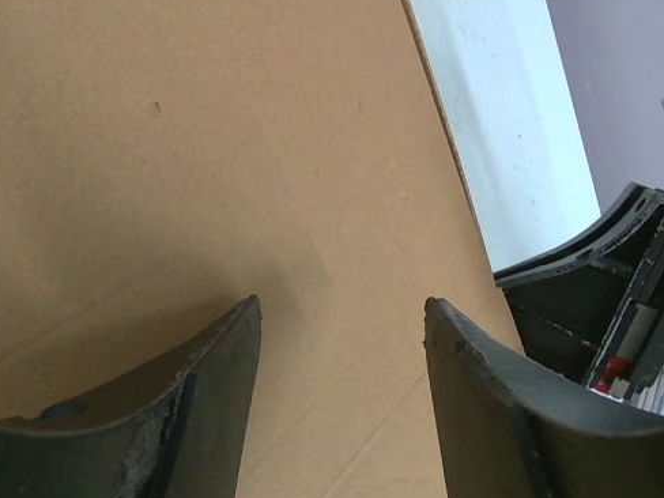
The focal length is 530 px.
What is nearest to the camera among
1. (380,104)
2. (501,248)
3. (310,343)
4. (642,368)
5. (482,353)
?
(482,353)

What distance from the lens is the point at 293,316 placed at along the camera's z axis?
0.160 meters

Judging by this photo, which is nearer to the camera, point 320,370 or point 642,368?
point 320,370

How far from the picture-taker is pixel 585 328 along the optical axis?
0.261 meters

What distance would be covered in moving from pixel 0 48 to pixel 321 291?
0.343ft

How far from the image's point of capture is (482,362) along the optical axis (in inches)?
3.79

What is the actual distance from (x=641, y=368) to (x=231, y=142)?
0.699ft

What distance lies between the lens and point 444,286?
22.3cm

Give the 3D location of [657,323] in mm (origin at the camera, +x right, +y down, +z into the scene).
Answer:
(149, 34, 238)

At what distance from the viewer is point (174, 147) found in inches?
5.26

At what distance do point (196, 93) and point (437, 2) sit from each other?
266mm

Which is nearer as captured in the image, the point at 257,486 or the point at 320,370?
the point at 257,486

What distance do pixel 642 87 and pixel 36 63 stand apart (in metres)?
0.604

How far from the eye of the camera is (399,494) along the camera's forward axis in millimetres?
191

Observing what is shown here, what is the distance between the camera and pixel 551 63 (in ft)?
1.619

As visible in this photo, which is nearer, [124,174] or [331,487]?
[124,174]

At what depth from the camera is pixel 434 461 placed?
208mm

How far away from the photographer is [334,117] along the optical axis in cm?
17.9

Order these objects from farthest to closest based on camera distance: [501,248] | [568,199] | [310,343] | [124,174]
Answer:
[568,199] → [501,248] → [310,343] → [124,174]

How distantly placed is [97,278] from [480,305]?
0.176 m

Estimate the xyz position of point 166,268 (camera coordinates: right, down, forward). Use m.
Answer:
(-0.040, 0.005, 0.130)

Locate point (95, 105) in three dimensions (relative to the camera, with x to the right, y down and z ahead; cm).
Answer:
(-5.3, -3.2, 11.9)

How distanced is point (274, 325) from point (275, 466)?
0.040m
